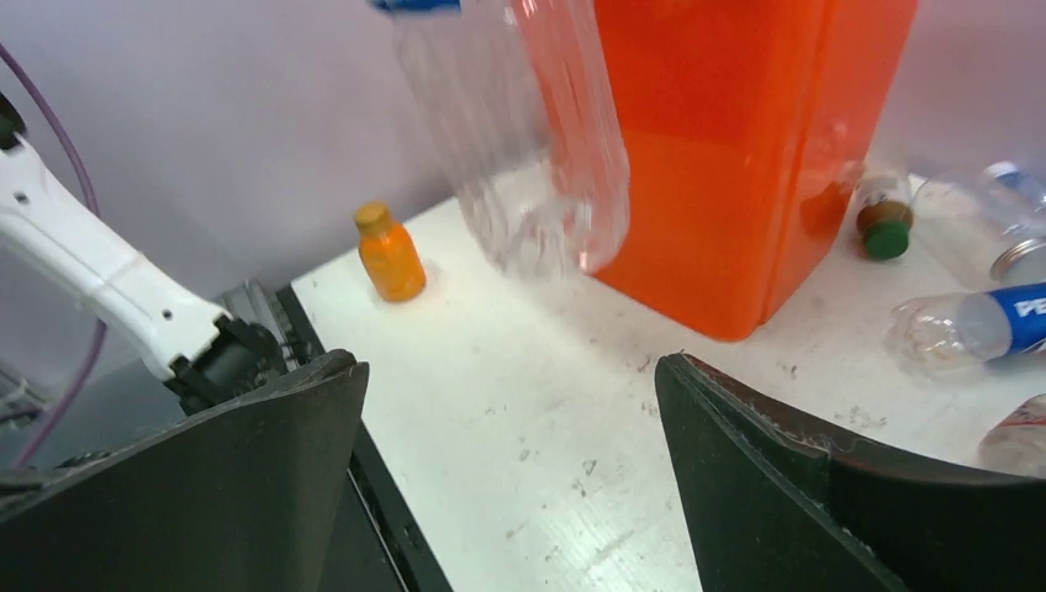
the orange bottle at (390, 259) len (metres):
0.12
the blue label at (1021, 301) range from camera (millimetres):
430
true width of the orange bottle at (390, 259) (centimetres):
6
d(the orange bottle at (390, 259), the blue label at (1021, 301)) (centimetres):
59
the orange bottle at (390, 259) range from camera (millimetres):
621
